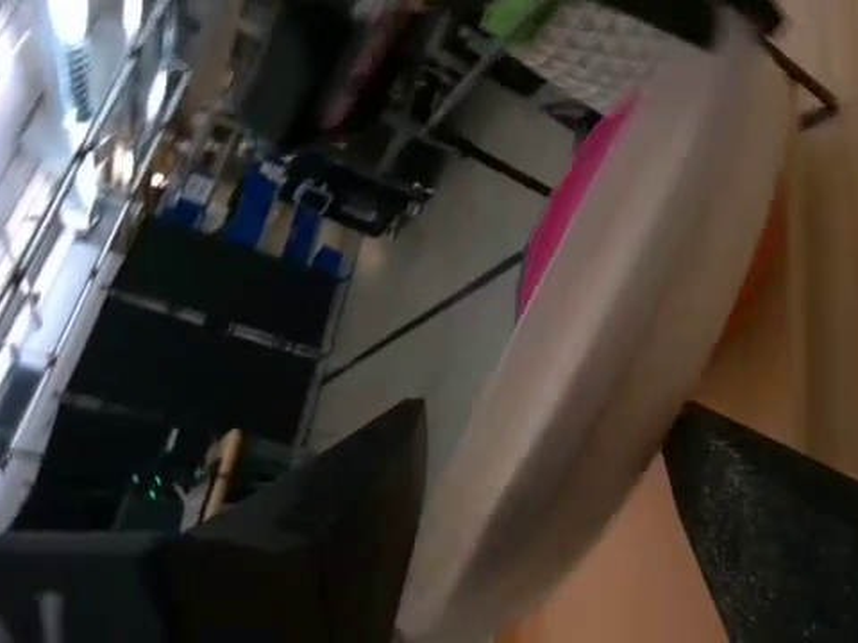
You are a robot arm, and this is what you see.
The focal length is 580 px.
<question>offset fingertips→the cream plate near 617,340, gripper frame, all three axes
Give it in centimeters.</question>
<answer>Right 1 centimeter / up 2 centimeters / back 1 centimeter</answer>
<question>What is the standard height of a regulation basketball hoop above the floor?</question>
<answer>10 feet (about 3.05 metres)</answer>
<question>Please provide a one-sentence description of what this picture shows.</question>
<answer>The picture shows a tilted, blurry indoor view in which a pale, thin-edged object lies between two black gripper jaws, with a bright pink object behind it and a cluttered room in the background.</answer>
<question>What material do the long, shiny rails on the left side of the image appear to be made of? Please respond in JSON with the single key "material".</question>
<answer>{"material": "metal"}</answer>
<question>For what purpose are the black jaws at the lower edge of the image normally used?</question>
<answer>Grasping and holding objects</answer>
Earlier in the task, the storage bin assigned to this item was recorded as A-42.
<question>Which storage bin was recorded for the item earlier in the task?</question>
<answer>The recorded storage bin was A-42.</answer>
